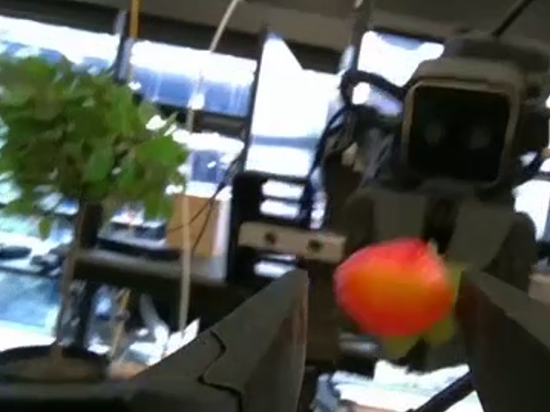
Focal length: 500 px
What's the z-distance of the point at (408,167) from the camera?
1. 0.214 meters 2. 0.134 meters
1. 0.214 meters

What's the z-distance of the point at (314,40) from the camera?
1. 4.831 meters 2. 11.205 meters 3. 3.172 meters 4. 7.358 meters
3. 3.172 meters

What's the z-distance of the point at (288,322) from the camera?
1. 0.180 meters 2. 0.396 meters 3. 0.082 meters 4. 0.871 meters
3. 0.082 meters

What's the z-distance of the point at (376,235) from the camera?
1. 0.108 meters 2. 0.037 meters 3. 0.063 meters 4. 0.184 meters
4. 0.184 meters

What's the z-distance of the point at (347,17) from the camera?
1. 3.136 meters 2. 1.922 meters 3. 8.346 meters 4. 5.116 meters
1. 3.136 meters

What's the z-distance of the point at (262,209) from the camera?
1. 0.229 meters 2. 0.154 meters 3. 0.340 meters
1. 0.229 meters

